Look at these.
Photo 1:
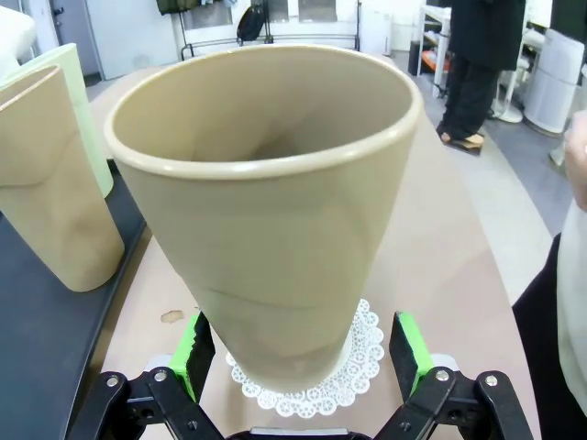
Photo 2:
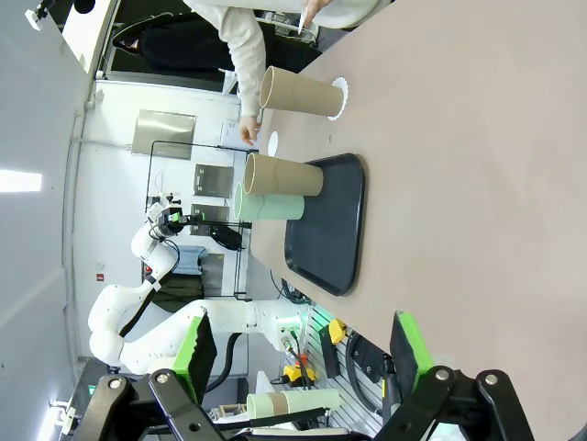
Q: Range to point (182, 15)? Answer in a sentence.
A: It's roughly 77.5 inches from the lens.
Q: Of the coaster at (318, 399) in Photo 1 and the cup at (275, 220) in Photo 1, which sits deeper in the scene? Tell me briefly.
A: Probably the coaster.
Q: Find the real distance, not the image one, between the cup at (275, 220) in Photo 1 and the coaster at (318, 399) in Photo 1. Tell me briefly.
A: Around 5.7 inches.
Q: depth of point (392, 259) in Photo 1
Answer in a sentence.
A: It's about 9.4 inches away.
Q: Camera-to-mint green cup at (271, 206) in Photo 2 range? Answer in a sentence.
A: It's roughly 29.6 inches from the lens.
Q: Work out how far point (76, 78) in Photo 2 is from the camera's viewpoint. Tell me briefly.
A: Roughly 119.4 inches from the viewpoint.
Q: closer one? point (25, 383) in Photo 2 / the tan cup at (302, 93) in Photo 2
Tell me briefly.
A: the tan cup at (302, 93) in Photo 2
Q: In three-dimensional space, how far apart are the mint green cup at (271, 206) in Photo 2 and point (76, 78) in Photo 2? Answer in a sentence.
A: It comes to 150.8 inches.
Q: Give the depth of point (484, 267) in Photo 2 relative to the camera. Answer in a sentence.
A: It's 12.8 inches away.
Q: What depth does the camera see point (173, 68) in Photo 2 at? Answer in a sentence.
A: It's 90.5 inches away.
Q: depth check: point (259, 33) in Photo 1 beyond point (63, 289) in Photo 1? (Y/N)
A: Y
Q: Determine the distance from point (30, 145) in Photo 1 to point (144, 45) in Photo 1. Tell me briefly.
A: 166.3 inches
